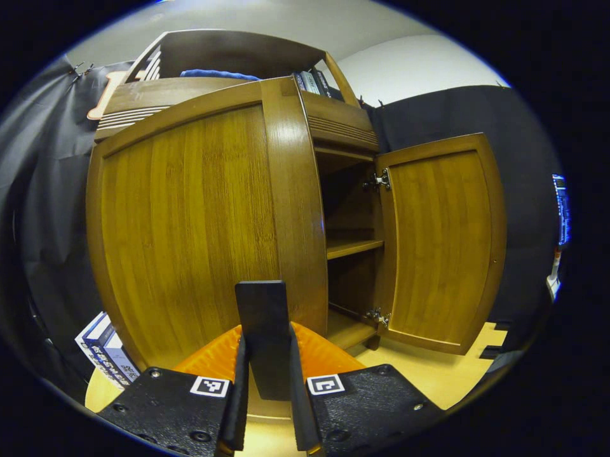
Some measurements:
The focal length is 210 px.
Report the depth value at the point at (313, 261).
5.4 inches

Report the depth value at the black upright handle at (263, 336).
4.0 inches

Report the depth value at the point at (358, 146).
15.0 inches

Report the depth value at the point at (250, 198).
5.4 inches

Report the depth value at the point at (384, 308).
17.4 inches

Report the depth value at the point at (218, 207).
5.4 inches

